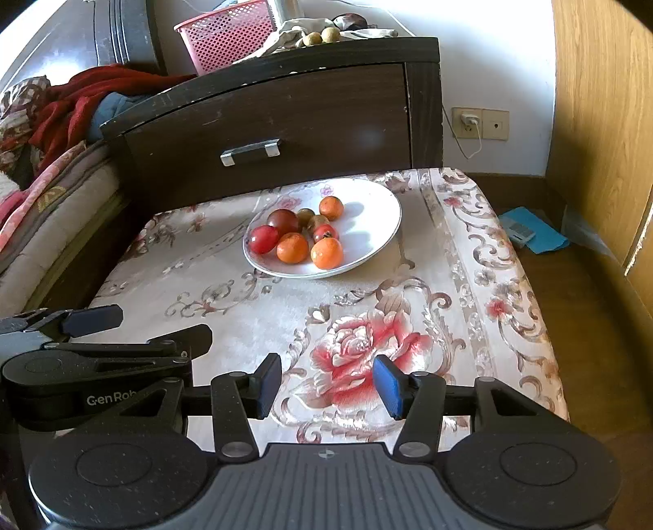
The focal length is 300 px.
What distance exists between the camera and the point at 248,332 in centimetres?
29.2

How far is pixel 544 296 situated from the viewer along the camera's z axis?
0.575 m

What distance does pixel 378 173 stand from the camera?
16.39 inches

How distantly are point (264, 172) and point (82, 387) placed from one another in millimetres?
411

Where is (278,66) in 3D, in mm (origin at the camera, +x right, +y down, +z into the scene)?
(-66, -287, 313)

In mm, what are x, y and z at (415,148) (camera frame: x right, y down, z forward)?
(122, -196, 384)

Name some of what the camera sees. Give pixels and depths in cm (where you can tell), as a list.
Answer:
- wooden wardrobe (603, 122)
- white plate (375, 208): 35.7 cm

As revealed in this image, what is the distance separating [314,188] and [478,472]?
0.398m

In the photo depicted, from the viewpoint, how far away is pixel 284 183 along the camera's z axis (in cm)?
44.4

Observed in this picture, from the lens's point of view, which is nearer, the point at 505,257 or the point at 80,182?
the point at 505,257

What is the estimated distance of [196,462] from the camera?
0.153 ft

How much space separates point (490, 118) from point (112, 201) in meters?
0.931

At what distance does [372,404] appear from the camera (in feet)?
0.707

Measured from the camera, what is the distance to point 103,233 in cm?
43.3

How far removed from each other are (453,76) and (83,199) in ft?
2.838

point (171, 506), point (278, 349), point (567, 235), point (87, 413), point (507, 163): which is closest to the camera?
point (171, 506)

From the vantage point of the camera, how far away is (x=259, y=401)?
92 millimetres
